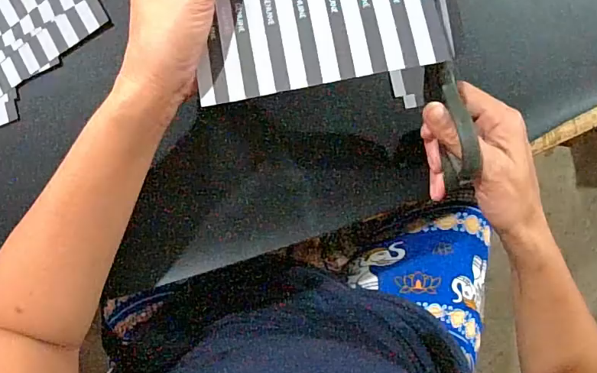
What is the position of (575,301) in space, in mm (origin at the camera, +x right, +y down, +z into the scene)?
(204, 93, 298)

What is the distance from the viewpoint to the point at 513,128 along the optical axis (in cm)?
28.4

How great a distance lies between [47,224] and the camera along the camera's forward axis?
0.262 metres

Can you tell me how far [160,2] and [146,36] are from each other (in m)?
0.022

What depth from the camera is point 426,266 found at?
490mm

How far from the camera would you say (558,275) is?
0.962 ft

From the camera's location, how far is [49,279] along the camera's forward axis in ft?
0.867

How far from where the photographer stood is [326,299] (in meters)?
0.440

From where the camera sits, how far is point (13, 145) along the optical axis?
1.037 feet

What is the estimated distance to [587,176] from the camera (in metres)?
1.325

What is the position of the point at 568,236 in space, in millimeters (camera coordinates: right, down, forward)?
(866, 192, 1328)

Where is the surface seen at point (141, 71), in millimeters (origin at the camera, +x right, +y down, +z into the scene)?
(-89, -64, 249)

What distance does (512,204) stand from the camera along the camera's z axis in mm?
279
